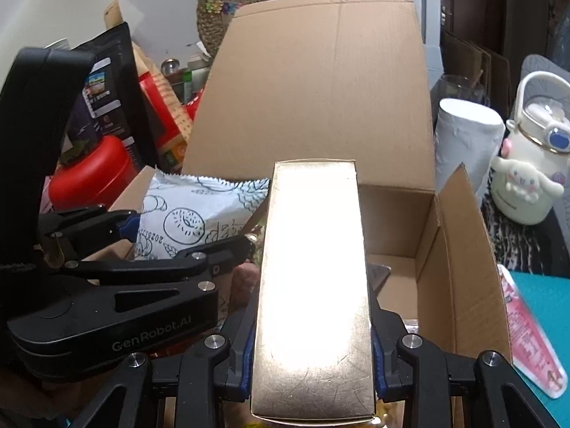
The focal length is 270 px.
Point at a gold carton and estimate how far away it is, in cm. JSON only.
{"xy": [313, 365], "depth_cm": 8.0}
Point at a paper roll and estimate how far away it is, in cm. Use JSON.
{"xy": [468, 130], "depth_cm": 24.3}
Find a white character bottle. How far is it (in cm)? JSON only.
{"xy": [535, 162], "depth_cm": 22.4}
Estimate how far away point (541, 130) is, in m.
0.21
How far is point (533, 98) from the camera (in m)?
0.22
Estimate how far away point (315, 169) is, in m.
0.14
